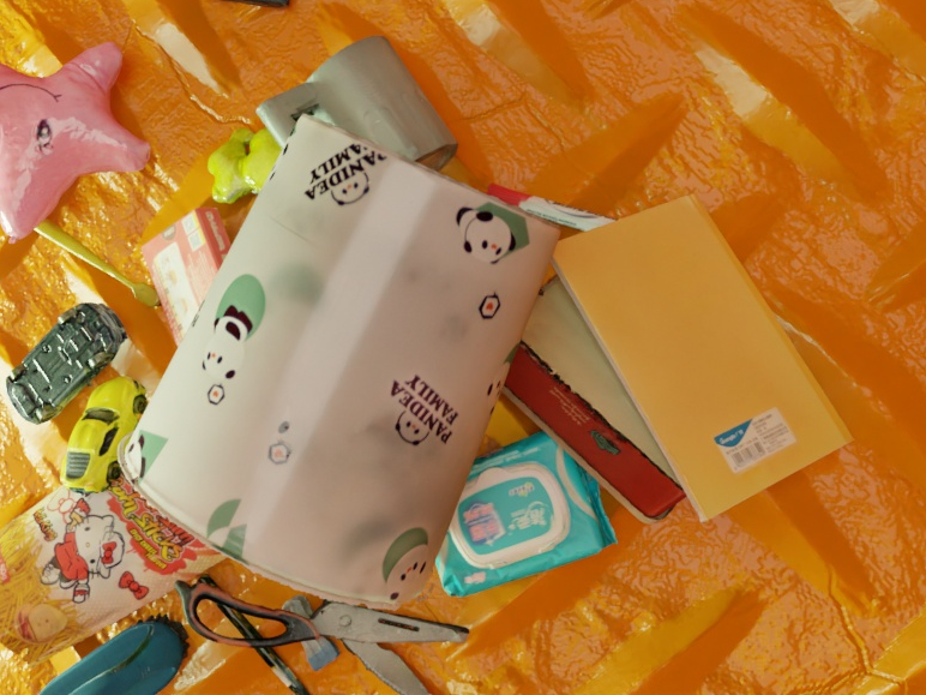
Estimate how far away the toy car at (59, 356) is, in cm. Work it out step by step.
Opposite edges: (113, 311), (15, 409)
Real size ≈ 11.6 cm
Apparent size = √((113 - 15)² + (409 - 311)²) = 139 px
Focal length ≈ 1100 px
Depth = focal length · real size / apparent size = 1100 · 11.6 / 139 = 91.8 cm
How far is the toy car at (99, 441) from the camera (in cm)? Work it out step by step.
Opposite edges: (127, 377), (79, 491)
Real size ≈ 10.0 cm
Apparent size = √((127 - 79)² + (491 - 377)²) = 124 px
Depth = focal length · real size / apparent size = 1100 · 10.0 / 124 = 88.7 cm
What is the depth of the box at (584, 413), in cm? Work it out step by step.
Opposite edges: (537, 298), (666, 516)
Real size ≈ 17.6 cm
Apparent size = √((666 - 537)² + (516 - 298)²) = 253 px
Depth = focal length · real size / apparent size = 1100 · 17.6 / 253 = 76.5 cm
